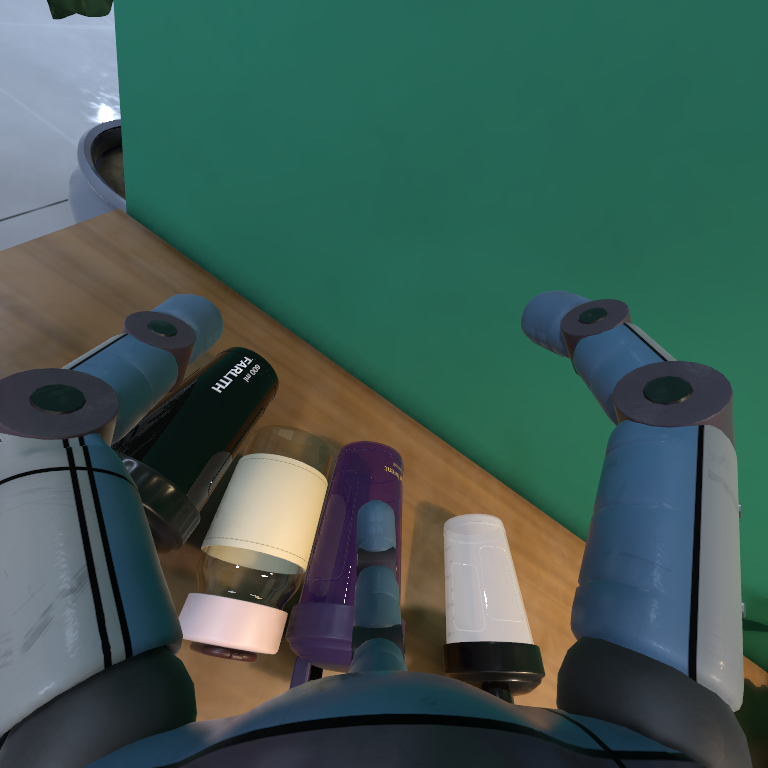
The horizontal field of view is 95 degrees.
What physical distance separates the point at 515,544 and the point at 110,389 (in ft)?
1.642

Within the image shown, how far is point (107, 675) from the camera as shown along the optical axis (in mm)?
41

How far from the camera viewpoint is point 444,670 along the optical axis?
318mm

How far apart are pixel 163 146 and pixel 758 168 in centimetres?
48.4

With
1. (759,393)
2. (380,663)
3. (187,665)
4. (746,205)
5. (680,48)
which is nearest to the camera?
(380,663)

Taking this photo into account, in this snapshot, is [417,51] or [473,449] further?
[473,449]

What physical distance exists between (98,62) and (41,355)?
2010 mm

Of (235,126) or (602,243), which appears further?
(235,126)

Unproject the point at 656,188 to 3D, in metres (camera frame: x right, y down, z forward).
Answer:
(0.186, -0.133, 0.240)

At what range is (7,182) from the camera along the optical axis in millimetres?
1039

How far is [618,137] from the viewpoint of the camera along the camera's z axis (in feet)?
0.755

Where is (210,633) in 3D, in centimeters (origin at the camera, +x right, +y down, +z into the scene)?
(-10.7, 15.4, 21.7)

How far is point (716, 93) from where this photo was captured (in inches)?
8.01

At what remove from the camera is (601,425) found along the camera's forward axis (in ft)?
1.261

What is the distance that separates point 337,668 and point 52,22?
2.520m

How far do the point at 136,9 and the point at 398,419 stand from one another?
0.453 metres

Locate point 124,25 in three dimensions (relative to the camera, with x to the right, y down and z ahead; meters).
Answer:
(-0.216, -0.298, 0.293)

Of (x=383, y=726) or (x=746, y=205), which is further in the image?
(x=746, y=205)

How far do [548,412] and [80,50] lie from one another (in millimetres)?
2316

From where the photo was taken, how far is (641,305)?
0.291m

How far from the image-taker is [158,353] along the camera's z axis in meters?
0.084

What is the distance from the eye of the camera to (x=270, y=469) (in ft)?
0.917

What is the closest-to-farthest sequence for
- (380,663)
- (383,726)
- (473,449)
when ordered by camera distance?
(383,726), (380,663), (473,449)
